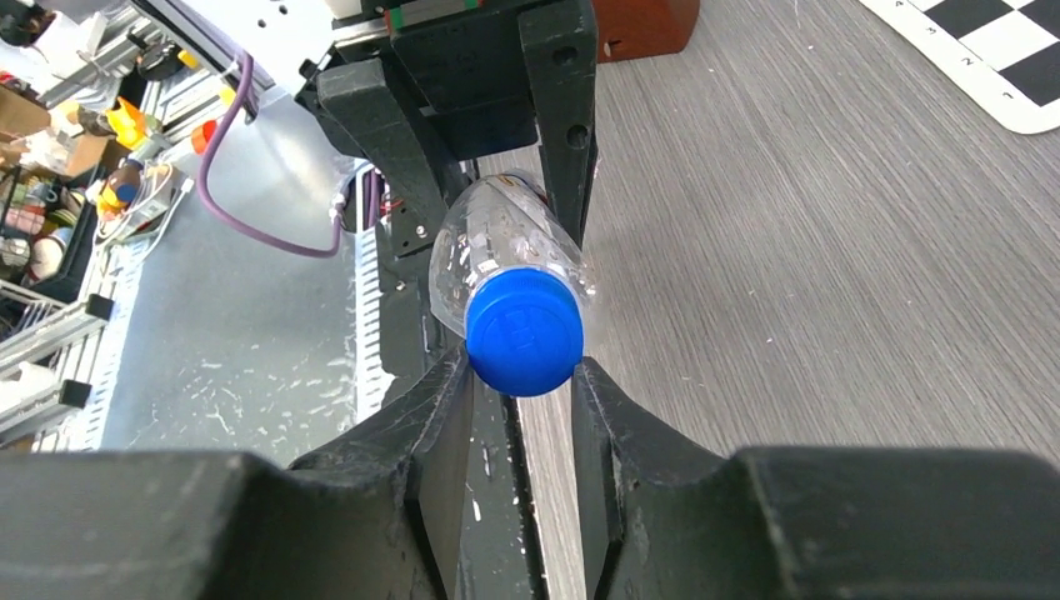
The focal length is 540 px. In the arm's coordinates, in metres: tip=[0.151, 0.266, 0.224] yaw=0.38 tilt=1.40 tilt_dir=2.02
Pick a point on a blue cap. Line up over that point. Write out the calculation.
Blue cap: pixel (525, 331)
Spot straight below the gripper: (522, 362)
Offset right in the image ≈ 0.008 m
Offset up in the image ≈ 0.000 m
Image right, in the arm's axes = (cos(yaw), sin(yaw)) = (cos(0.38), sin(0.38)) = (0.929, 0.371)
Image up, in the arm's axes = (-sin(yaw), cos(yaw)) = (-0.371, 0.929)
Move = offset right * image right + offset up * image up = 0.008 * (0.929, 0.371) + 0.000 * (-0.371, 0.929) = (0.007, 0.003) m
Goal = tip + move = (0.151, 0.266) + (0.007, 0.003) = (0.158, 0.269) m
Length of the move = sqrt(0.007^2 + 0.003^2) = 0.008 m
Lined up before the move (within 0.02 m)? 0.008 < 0.02, so yes
